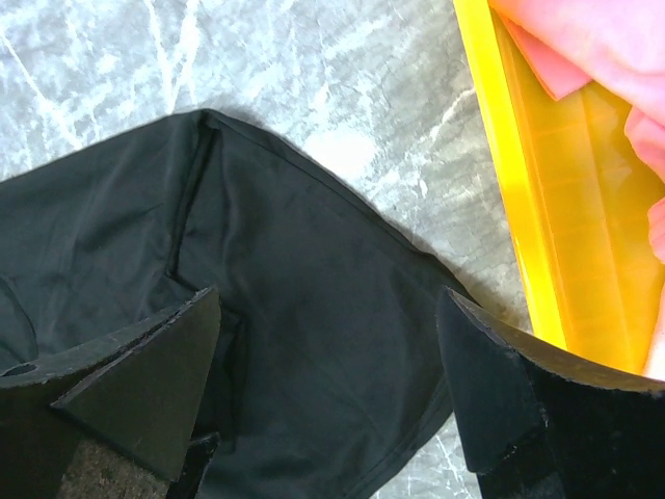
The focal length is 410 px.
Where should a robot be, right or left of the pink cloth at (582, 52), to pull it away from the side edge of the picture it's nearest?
Left
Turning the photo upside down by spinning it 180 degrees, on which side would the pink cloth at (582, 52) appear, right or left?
Left
